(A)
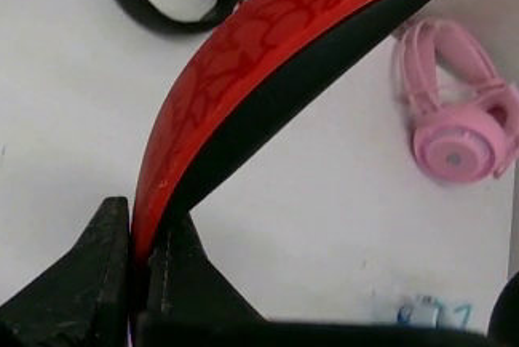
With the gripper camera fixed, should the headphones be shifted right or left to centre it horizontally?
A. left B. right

A

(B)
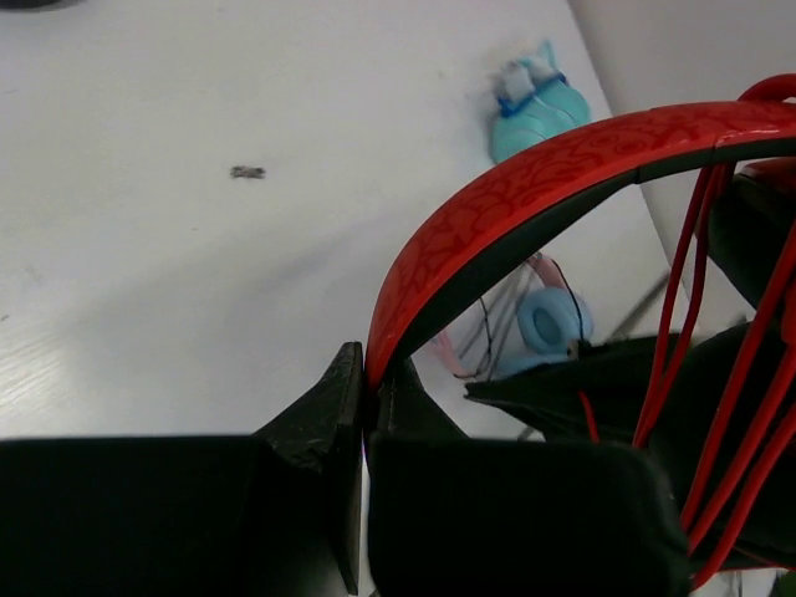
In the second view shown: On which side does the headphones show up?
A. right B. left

A

